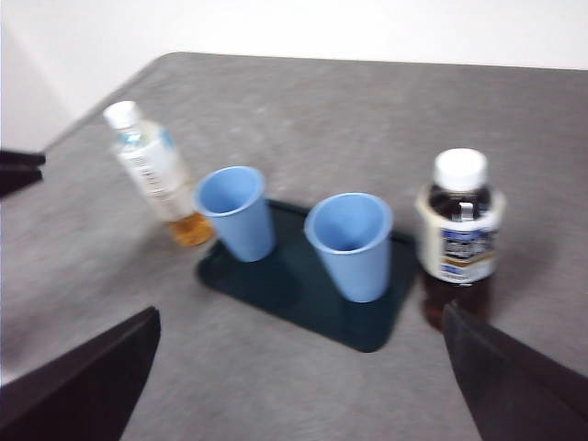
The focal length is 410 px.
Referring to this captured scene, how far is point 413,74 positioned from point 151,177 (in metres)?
0.53

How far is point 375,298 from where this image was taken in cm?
46.7

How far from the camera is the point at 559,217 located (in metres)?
0.49

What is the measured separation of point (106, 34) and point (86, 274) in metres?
0.81

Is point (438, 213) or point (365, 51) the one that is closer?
point (438, 213)

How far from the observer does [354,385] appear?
41.5 centimetres

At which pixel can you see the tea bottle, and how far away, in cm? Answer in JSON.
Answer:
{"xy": [458, 234], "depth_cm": 31.4}

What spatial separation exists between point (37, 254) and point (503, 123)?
74.5 centimetres

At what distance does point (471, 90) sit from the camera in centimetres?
69.8

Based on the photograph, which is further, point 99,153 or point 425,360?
point 99,153

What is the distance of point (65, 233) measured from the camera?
2.206 feet

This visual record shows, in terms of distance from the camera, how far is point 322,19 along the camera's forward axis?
0.83 m

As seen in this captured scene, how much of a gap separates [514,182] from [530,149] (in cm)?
7.0

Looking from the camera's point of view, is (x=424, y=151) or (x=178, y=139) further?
(x=178, y=139)

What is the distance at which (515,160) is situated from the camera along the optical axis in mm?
570

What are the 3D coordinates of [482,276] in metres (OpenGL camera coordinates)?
(0.154, -0.048, -0.354)

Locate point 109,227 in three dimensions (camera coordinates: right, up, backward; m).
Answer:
(-0.304, -0.013, -0.660)

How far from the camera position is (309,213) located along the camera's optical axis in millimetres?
584

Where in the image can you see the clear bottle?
(152, 175)
